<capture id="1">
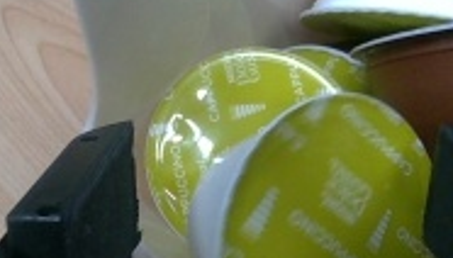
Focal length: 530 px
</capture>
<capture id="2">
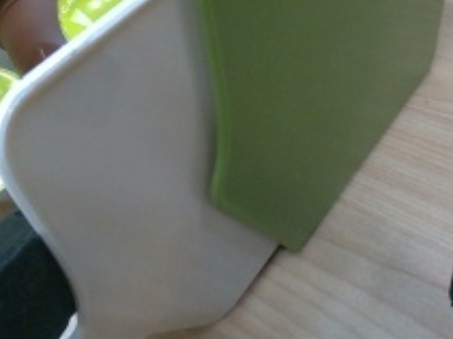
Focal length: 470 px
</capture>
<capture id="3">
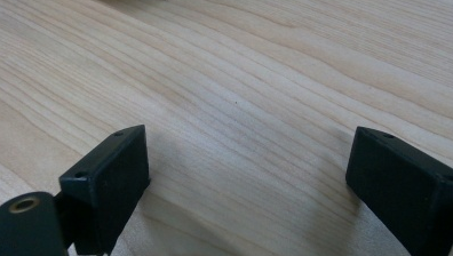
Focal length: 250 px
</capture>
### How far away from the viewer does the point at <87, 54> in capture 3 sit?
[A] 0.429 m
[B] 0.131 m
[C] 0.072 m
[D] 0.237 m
[B] 0.131 m

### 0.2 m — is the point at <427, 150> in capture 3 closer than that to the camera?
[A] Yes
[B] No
[A] Yes

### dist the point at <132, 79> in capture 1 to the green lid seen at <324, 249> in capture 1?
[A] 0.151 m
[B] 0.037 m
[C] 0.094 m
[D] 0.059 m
[D] 0.059 m

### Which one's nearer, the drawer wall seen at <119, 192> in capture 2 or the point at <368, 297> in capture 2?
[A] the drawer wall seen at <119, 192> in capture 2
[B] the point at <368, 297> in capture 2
[A] the drawer wall seen at <119, 192> in capture 2

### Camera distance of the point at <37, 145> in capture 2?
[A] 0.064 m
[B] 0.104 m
[A] 0.064 m

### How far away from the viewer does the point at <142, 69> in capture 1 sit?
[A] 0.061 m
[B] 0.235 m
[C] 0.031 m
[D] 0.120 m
[D] 0.120 m

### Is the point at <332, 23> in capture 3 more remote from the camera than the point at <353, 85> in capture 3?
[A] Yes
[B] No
[A] Yes

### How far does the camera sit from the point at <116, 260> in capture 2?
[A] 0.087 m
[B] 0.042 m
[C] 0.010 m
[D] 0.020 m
[A] 0.087 m

